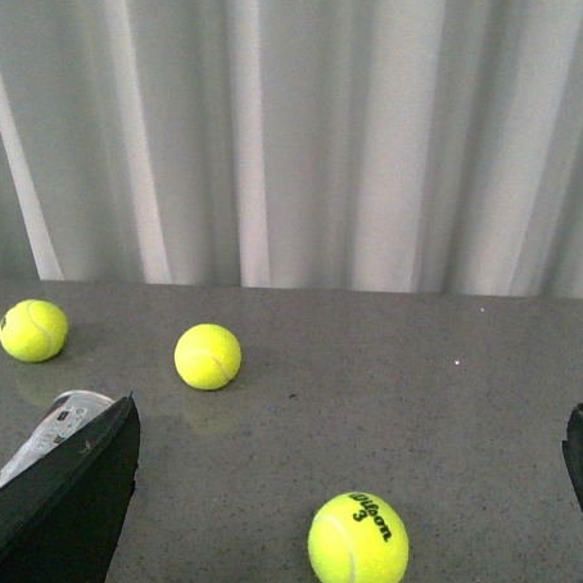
Question: Is the ball seen at x=357, y=538 still farther away than 0.27 m along the line the tool tip is pointing?
[A] No
[B] Yes
Answer: A

Question: how far left right up down to get on the ball seen at x=357, y=538
[A] 0.03 m to the left, then 0.22 m up
[B] 0.03 m to the right, then 0.22 m up
[C] 0.03 m to the left, then 0.22 m down
[D] 0.03 m to the right, then 0.22 m down
Answer: D

